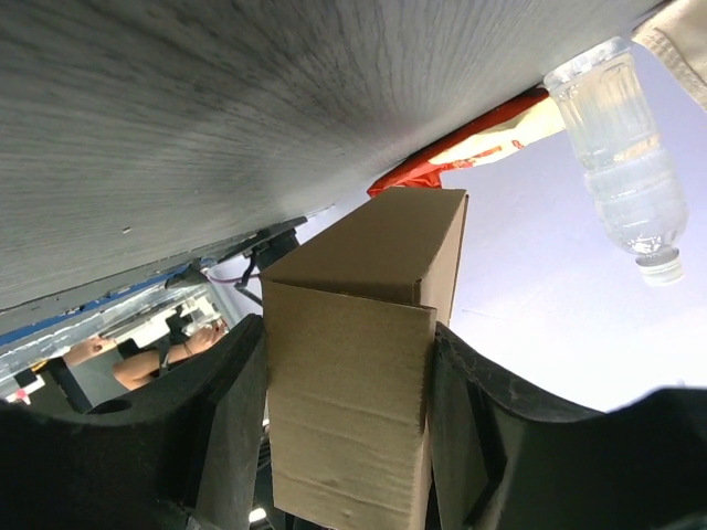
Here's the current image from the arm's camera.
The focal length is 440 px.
(1) The bottle's position minus the fingertip position, in camera axes x right, y down, z forward, units of mm: what is it?
Solution: [228, -87, 198]
